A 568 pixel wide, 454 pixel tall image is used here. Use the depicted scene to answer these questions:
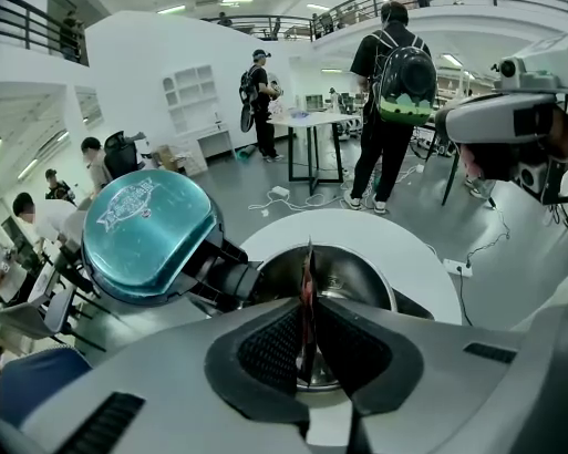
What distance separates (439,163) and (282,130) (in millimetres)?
3603

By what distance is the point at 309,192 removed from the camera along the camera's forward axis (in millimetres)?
2005

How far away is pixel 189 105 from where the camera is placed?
279.2cm

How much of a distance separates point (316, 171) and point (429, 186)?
1.555 m

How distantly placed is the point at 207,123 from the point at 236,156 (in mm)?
969

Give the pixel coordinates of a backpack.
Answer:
(393, 85)

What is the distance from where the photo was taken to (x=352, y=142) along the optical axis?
3.255 m

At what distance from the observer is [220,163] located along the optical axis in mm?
3416

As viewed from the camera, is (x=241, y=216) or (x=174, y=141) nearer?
(x=241, y=216)

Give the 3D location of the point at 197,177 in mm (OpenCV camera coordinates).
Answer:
(-1688, -926, 3065)

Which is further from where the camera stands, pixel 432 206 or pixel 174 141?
pixel 174 141

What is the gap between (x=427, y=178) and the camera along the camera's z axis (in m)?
1.720

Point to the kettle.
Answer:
(338, 274)

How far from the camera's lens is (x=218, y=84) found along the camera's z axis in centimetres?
280.0

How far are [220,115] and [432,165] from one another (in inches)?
166.16

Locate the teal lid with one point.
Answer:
[146, 233]

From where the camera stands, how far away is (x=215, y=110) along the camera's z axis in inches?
120.36

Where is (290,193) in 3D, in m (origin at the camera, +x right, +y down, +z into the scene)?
(0.077, -0.418, 2.046)

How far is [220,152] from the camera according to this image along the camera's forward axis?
3.712 metres

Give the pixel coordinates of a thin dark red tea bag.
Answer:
(309, 292)
